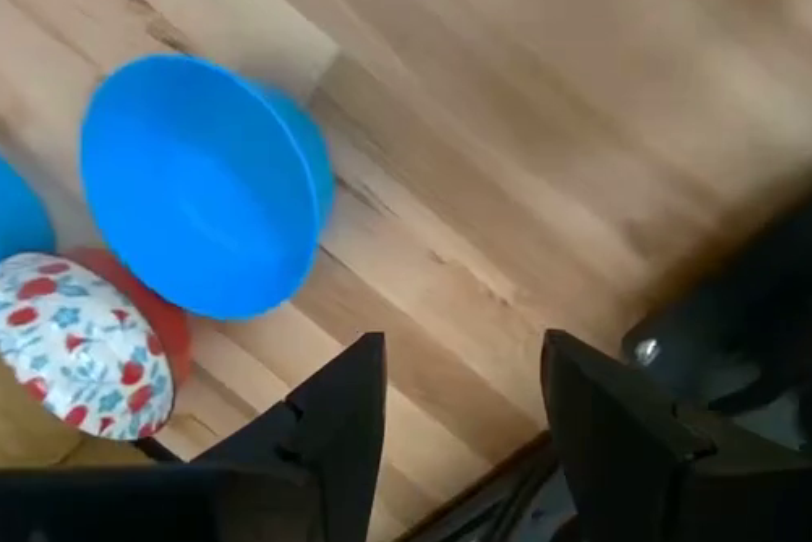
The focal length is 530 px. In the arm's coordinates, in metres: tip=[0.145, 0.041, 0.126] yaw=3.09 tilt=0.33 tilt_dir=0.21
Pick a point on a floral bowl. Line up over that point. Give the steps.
Floral bowl: at (76, 346)
Going straight down, the gripper lands at: (542, 175)
Offset right in the picture ≈ -0.214 m
Offset up in the picture ≈ -0.089 m
Picture right, in the arm's axes = (cos(yaw), sin(yaw)) = (cos(3.09), sin(3.09)) = (-0.999, 0.052)
Picture up, in the arm's axes = (-sin(yaw), cos(yaw)) = (-0.052, -0.999)
Move = offset right × picture right + offset up × picture up = -0.214 × (-0.999, 0.052) + (-0.089) × (-0.052, -0.999) = (0.218, 0.078) m
Target = tip + move = (0.145, 0.041) + (0.218, 0.078) = (0.363, 0.119) m
Length of the move = √(0.218² + 0.078²) = 0.232 m
Lined up to begin with (within 0.02 m)? 0.232 ≥ 0.02, so no
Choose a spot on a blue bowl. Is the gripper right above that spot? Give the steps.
Blue bowl: at (208, 180)
Going straight down, the gripper lands at: (542, 175)
Offset right in the picture ≈ -0.168 m
Offset up in the picture ≈ -0.016 m
Picture right, in the arm's axes = (cos(yaw), sin(yaw)) = (cos(3.09), sin(3.09)) = (-0.999, 0.052)
Picture up, in the arm's axes = (-sin(yaw), cos(yaw)) = (-0.052, -0.999)
Move = offset right × picture right + offset up × picture up = -0.168 × (-0.999, 0.052) + (-0.016) × (-0.052, -0.999) = (0.169, 0.007) m
Target = tip + move = (0.145, 0.041) + (0.169, 0.007) = (0.314, 0.048) m
Length of the move = √(0.169² + 0.007²) = 0.169 m
Lined up (within 0.02 m)? 0.169 ≥ 0.02, so no
